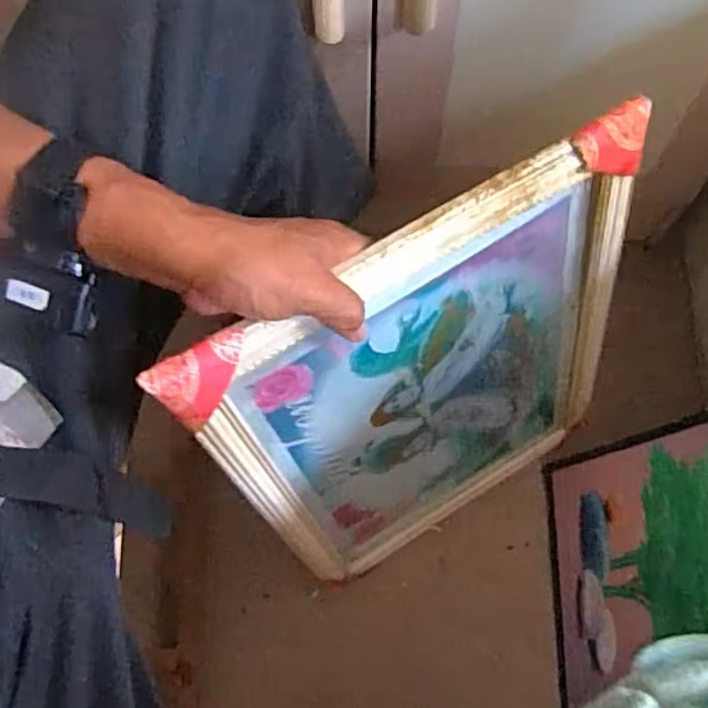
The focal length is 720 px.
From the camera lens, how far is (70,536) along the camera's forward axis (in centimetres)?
41.7

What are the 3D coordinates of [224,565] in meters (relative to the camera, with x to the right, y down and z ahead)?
(-0.149, 0.244, 0.833)

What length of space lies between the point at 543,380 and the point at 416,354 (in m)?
0.213

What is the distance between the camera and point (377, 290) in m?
0.456

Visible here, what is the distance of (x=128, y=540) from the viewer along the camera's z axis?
817 millimetres

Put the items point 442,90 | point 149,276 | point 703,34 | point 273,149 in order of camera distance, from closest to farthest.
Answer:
point 149,276
point 273,149
point 703,34
point 442,90

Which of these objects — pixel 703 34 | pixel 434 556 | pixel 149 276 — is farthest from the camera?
pixel 434 556

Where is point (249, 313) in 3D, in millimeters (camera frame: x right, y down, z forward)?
(-59, -23, 409)

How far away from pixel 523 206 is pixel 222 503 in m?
0.530

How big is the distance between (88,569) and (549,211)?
0.377m

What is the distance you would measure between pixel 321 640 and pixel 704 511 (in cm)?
43.9

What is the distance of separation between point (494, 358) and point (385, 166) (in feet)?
0.851

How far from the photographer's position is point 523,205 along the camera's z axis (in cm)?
46.7

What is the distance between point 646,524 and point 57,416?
1.856ft

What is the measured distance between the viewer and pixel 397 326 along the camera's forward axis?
507mm

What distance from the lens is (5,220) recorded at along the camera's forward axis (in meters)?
0.398

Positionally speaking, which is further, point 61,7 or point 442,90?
point 442,90

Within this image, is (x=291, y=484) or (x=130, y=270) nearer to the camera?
(x=130, y=270)

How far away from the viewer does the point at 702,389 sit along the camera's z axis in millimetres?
877

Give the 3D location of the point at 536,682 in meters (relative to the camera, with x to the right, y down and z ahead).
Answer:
(0.196, 0.354, 0.779)

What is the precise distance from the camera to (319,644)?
828 millimetres

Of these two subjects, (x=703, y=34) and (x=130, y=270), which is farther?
(x=703, y=34)

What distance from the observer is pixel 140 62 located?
0.462 m
